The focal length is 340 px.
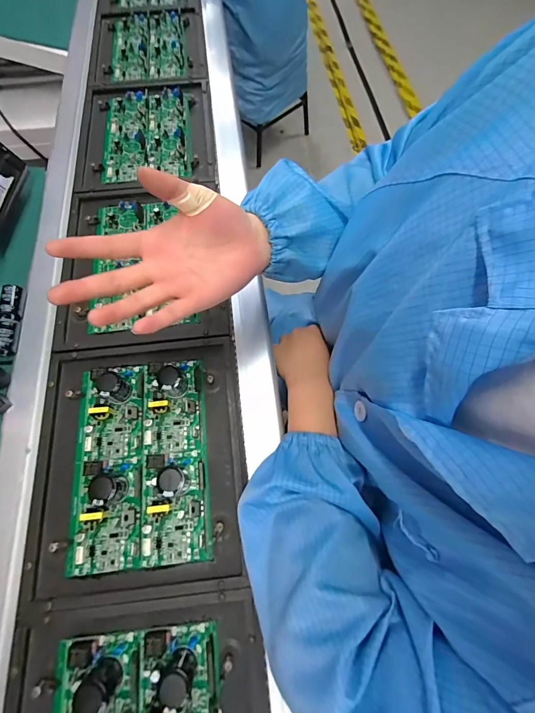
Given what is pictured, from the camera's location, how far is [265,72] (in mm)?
1203

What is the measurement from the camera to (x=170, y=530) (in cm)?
38.4

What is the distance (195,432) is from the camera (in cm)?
41.7

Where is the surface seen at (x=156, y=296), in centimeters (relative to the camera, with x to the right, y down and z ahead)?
(-9.1, -5.1, 27.1)

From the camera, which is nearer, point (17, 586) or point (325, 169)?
point (17, 586)

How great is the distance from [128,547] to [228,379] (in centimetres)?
20.8

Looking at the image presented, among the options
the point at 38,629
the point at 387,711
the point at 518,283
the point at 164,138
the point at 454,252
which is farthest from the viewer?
the point at 164,138

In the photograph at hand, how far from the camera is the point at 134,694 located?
0.338 metres

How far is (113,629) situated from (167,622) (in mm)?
52

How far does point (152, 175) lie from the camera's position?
23.4cm

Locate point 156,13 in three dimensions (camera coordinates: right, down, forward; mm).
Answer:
(-248, -770, 683)

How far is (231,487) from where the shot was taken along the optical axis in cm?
40.0

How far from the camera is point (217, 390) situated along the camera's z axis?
1.415 feet

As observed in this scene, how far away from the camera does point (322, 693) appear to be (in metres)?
0.262

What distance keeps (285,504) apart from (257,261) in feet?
0.769

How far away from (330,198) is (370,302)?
128 millimetres

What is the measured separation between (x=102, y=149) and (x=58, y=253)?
1.518 feet

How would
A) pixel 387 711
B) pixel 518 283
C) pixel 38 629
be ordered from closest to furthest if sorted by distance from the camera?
pixel 518 283 → pixel 387 711 → pixel 38 629

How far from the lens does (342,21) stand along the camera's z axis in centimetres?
195.1

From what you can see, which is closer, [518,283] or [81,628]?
[518,283]

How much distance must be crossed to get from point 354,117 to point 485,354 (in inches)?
77.12

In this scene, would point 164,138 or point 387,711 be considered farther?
point 164,138

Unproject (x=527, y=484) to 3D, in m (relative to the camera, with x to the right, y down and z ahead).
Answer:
(0.117, 0.056, 0.170)
